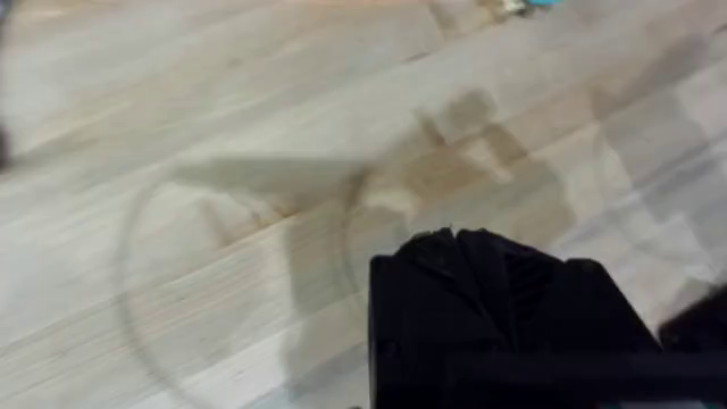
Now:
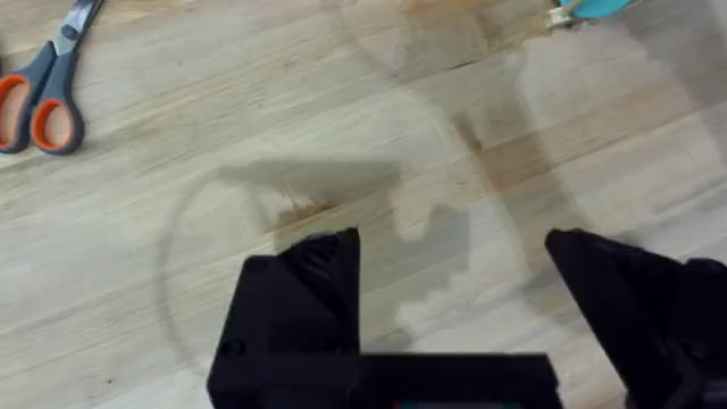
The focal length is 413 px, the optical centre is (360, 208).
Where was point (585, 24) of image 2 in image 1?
[538, 10]
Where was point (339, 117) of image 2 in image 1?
[294, 117]
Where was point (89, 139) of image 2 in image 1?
[14, 155]
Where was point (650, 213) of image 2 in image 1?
[612, 197]
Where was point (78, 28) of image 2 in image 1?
out of view
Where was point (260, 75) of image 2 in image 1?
[205, 75]
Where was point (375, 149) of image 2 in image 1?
[335, 149]
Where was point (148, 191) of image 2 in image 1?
[85, 210]
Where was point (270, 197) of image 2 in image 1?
[226, 208]
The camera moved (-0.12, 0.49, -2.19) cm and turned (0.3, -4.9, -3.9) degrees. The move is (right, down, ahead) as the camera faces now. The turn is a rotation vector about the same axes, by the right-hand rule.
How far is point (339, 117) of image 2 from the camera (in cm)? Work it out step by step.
In image 1: (294, 117)
Lens distortion: small
With the camera's turn undone = (294, 117) rotated by (-0.3, 4.9, 3.9) degrees = (336, 117)
Disparity in x = 336 - 339 = -3 px, too small to triangulate
Estimated depth ≈ 41.0 cm
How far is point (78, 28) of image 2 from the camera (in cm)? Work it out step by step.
In image 1: out of view, so can't triangulate
Estimated depth ≈ 37.0 cm
